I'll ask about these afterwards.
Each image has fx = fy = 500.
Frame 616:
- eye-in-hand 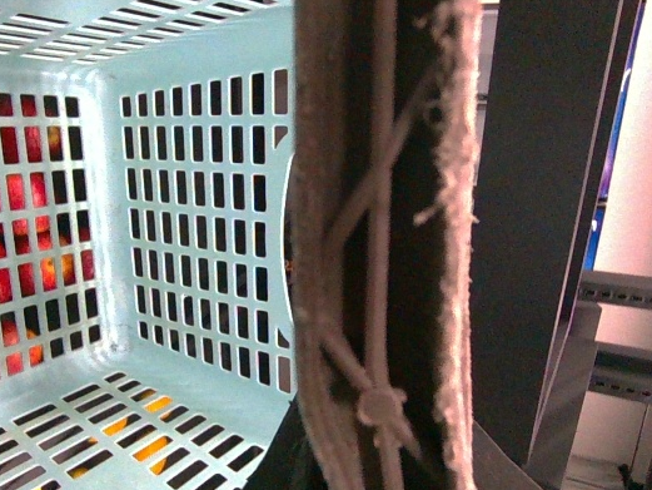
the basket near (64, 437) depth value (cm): 29
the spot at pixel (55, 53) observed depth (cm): 28
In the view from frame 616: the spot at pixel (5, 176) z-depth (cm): 29
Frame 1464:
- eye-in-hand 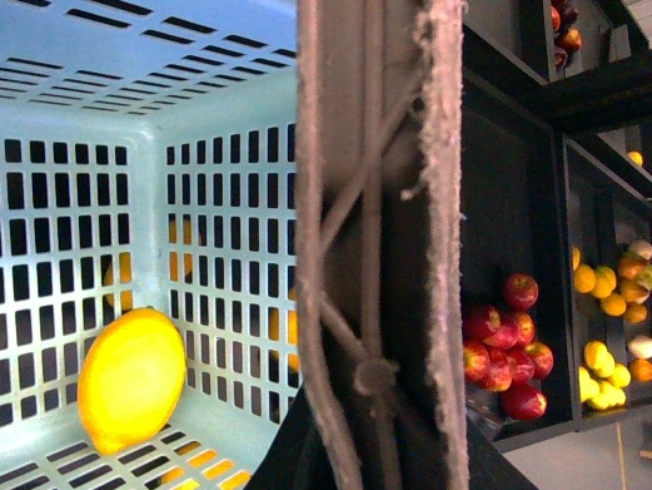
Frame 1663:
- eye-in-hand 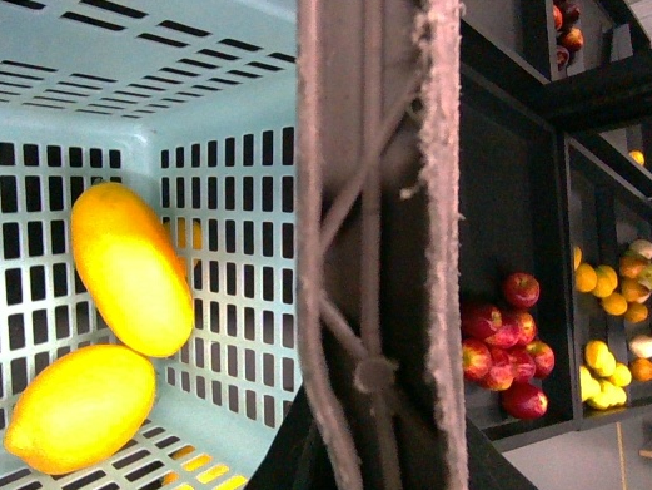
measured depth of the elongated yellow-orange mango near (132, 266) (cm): 28
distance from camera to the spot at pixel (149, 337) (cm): 30
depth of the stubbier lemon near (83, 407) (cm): 27
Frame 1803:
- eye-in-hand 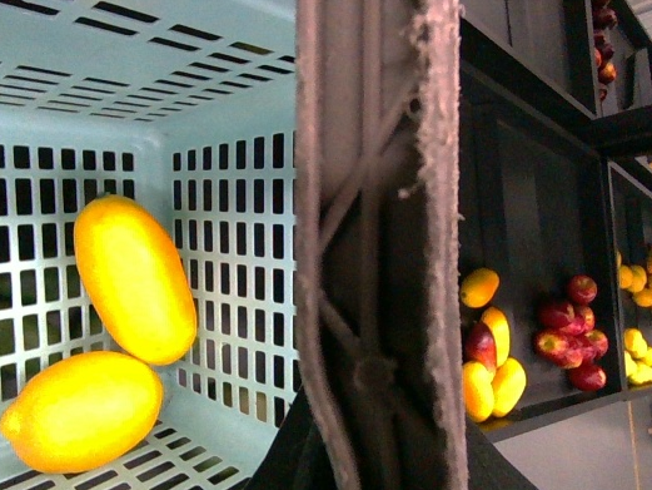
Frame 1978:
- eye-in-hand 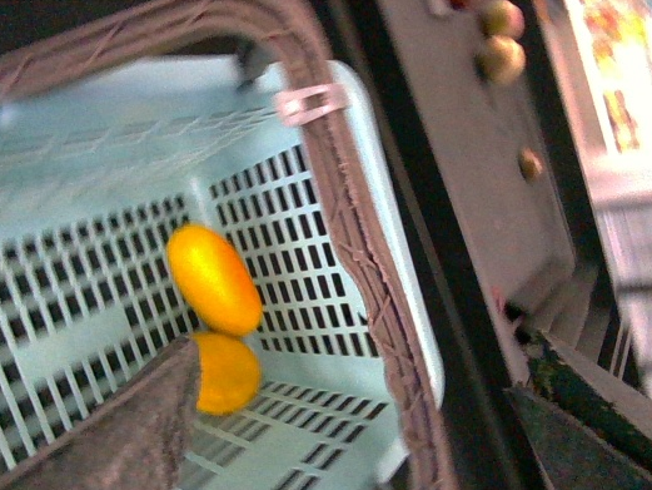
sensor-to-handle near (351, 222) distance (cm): 19
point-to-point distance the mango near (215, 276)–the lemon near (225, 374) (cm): 8
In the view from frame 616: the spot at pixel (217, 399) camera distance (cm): 33
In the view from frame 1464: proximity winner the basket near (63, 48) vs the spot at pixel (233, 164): basket near (63, 48)
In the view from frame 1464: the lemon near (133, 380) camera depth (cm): 30
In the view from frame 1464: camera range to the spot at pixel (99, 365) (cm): 30
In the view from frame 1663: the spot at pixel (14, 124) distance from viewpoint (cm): 28
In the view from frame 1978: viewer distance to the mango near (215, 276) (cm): 42
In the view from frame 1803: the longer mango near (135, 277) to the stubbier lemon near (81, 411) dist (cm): 8
